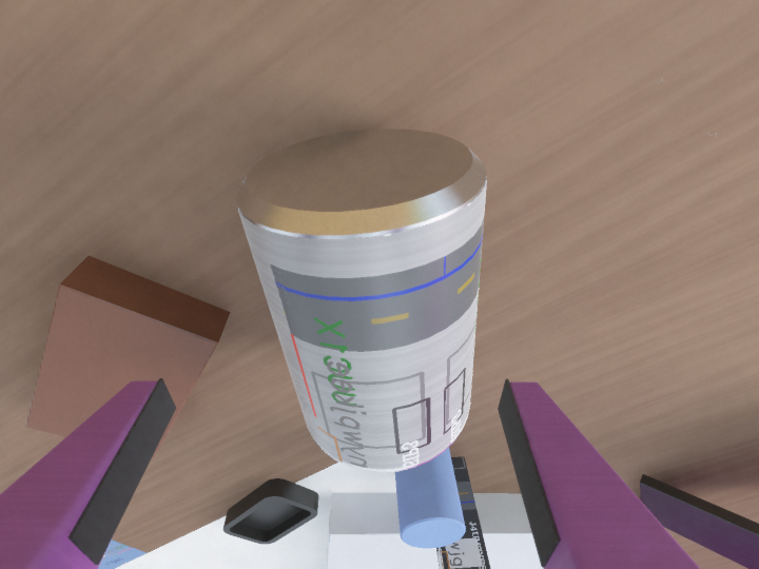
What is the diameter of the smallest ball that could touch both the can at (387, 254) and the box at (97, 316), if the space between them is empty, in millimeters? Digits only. 36
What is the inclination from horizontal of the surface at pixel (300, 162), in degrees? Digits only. 90
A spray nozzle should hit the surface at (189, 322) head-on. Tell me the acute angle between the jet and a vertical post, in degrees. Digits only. 90
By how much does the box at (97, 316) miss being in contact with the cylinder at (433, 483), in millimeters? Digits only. 124
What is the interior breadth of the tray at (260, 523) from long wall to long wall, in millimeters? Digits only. 35
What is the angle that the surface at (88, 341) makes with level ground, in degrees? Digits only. 0
